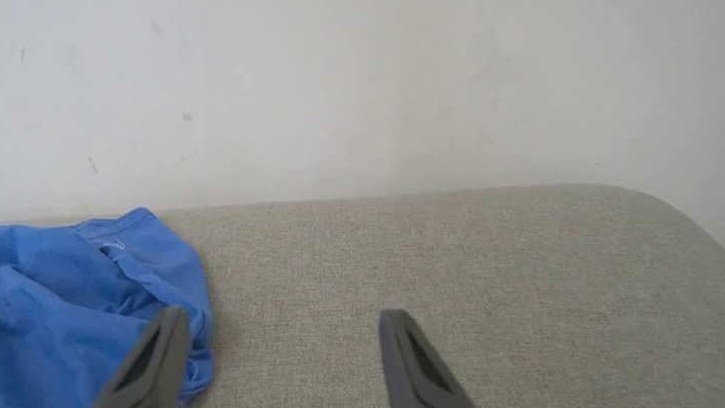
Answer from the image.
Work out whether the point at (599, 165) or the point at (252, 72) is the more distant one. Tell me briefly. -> I'd go with the point at (599, 165).
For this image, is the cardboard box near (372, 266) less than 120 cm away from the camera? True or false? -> The camera can't see the cardboard box from here.
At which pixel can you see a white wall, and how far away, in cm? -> (288, 48), 49.5 cm
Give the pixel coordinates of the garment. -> (4, 332)
